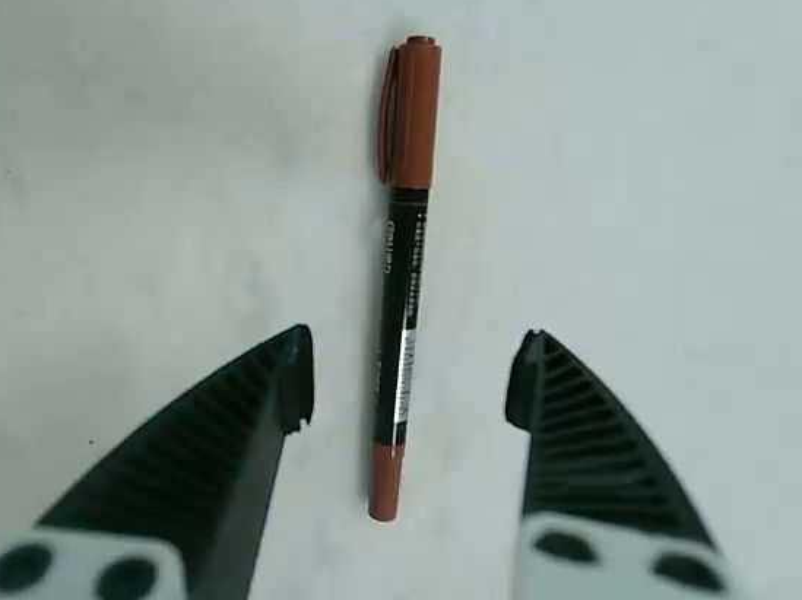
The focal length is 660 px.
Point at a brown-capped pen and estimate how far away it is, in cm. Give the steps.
Pixel: (399, 294)
Opposite edges: (374, 518), (414, 35)
Size in pixels = √((414 - 374)² + (518 - 35)²) = 485 px
Physical size ≈ 15.0 cm
Depth = focal length × physical size / size in pixels = 660 × 15.0 / 485 = 20.4 cm
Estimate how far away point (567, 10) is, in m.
0.198
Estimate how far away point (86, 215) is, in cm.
18.9
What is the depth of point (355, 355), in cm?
20.7
